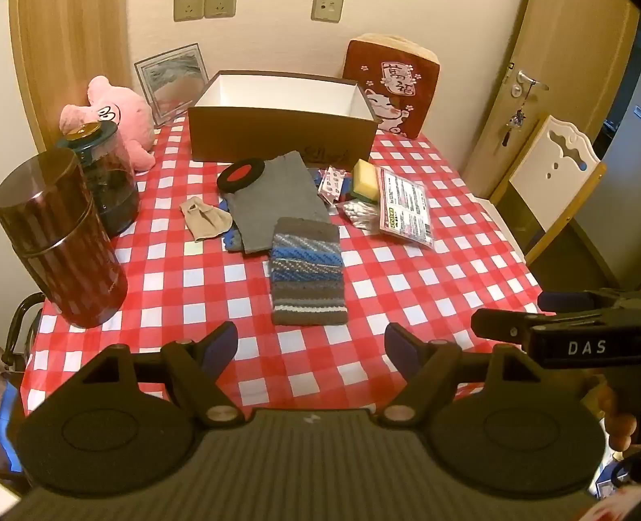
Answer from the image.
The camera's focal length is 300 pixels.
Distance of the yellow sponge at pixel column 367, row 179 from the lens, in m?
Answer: The depth is 0.48m.
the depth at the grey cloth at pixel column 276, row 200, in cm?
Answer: Close to 45cm.
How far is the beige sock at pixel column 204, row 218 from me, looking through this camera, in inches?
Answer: About 17in.
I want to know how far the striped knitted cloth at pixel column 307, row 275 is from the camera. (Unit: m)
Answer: That's 0.39m.
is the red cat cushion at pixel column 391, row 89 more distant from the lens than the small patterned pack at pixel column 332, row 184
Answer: Yes.
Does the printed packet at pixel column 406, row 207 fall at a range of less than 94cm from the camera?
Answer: Yes.
